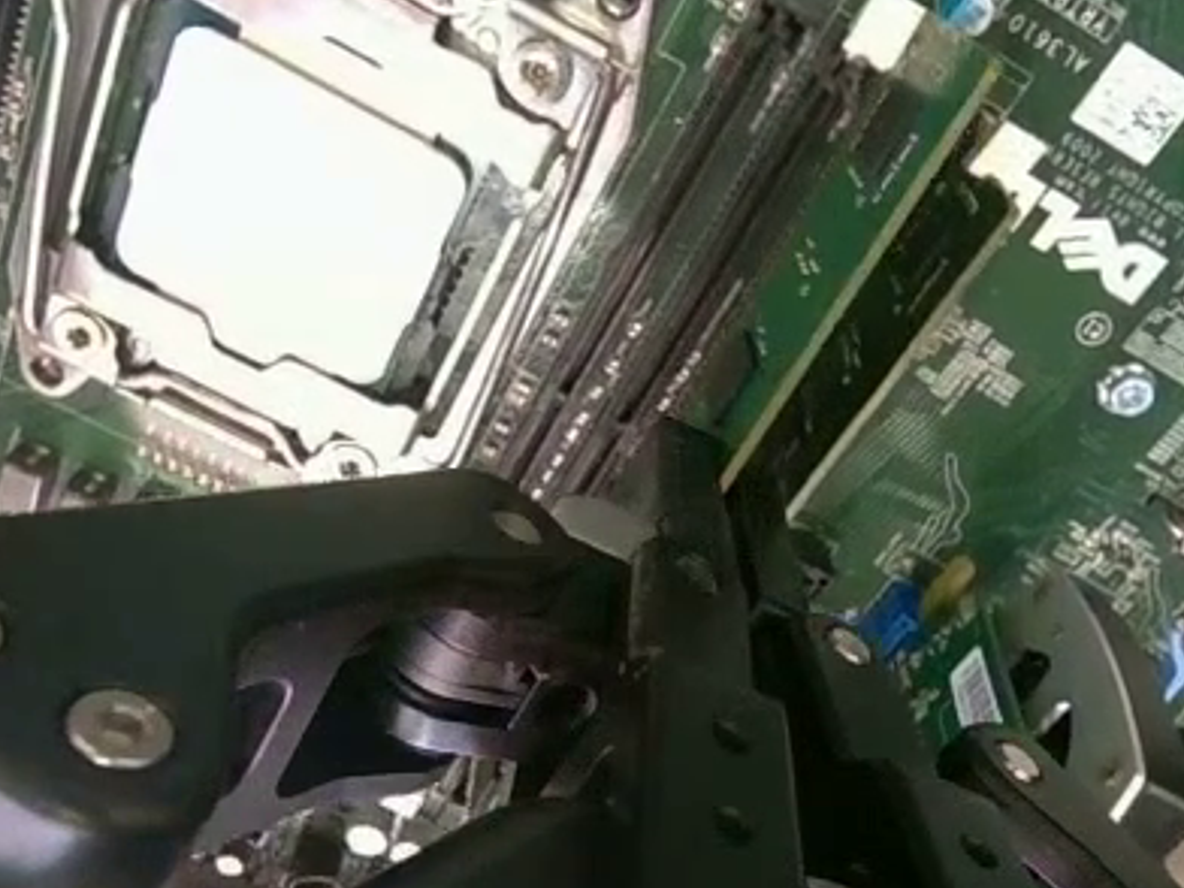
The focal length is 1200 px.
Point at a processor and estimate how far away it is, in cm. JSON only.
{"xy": [270, 185], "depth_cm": 16.7}
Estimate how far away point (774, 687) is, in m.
0.126
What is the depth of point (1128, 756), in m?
0.139
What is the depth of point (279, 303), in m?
0.177
